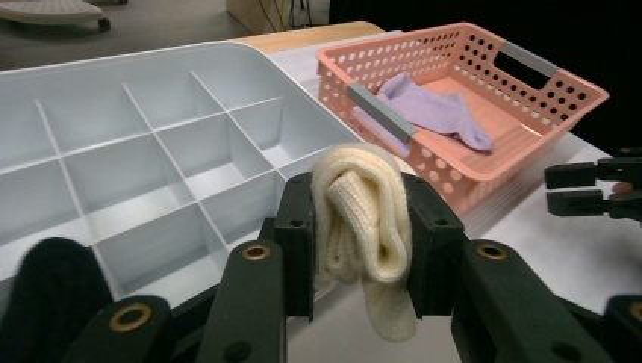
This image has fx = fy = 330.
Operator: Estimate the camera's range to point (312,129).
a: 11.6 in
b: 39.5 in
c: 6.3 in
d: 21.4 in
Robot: a
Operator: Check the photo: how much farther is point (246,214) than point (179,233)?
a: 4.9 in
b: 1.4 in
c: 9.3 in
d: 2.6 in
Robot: b
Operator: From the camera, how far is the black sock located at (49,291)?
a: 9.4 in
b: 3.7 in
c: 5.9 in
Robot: c
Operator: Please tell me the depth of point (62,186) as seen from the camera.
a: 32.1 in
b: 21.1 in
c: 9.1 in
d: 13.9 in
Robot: c
